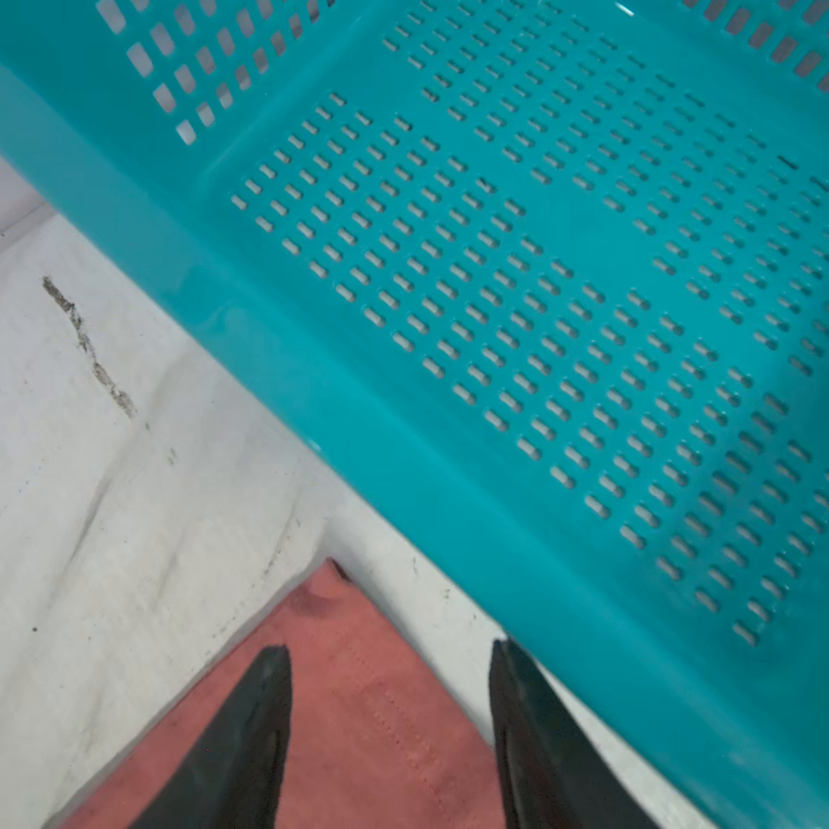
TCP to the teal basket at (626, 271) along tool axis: 5.1 in.
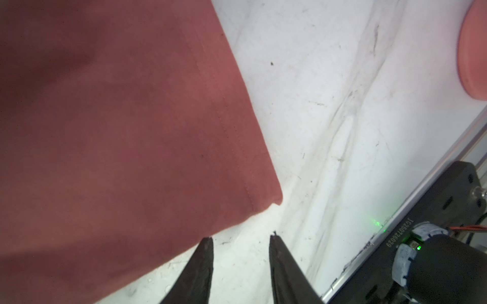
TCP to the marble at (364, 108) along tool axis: 3.0 in.
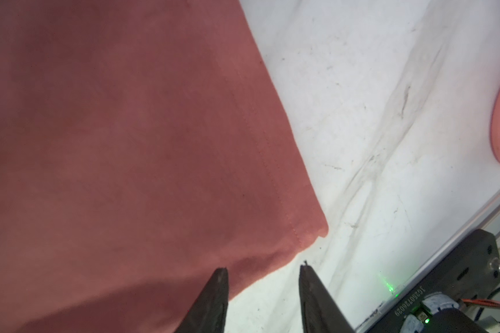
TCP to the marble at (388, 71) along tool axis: 3.1 in.
